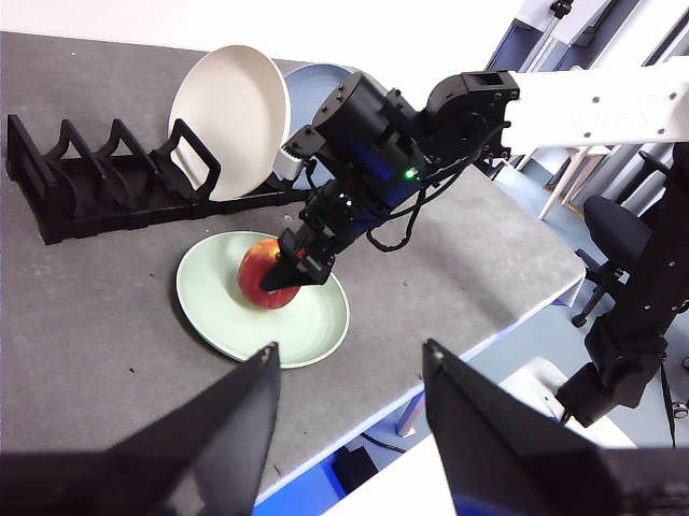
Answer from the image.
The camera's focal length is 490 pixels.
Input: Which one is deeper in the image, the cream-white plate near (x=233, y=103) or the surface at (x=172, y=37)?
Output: The surface at (x=172, y=37) is farther.
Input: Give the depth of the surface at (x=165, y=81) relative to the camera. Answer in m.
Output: Around 0.828 m.
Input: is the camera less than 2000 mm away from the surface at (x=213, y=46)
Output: Yes.
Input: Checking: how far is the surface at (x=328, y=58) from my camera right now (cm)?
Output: Maybe 117.2 cm.
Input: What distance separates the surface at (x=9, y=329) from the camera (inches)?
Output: Close to 16.7 in.
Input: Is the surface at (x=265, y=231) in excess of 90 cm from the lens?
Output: No.
